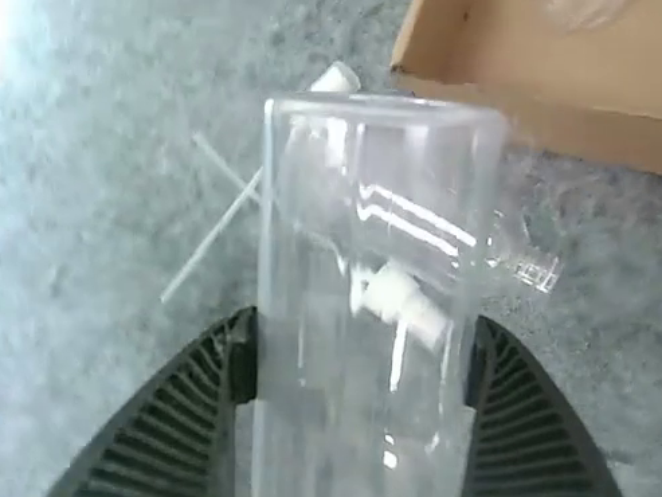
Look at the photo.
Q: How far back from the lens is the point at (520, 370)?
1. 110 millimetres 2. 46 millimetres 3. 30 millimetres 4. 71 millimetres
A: 1. 110 millimetres
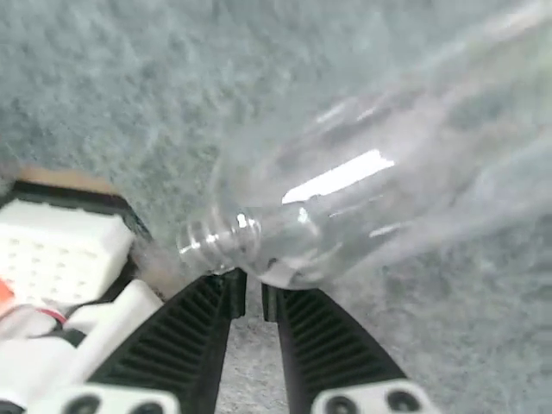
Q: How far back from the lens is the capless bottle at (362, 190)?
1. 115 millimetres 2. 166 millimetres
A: 1. 115 millimetres
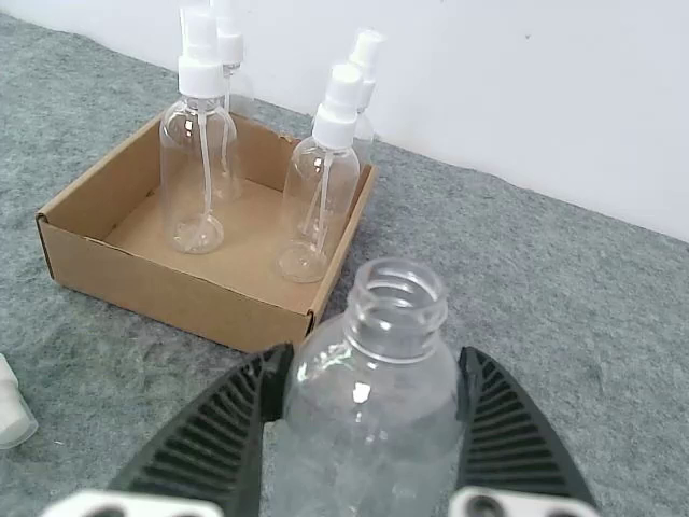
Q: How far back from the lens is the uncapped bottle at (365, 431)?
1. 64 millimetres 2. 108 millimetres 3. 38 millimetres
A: 2. 108 millimetres
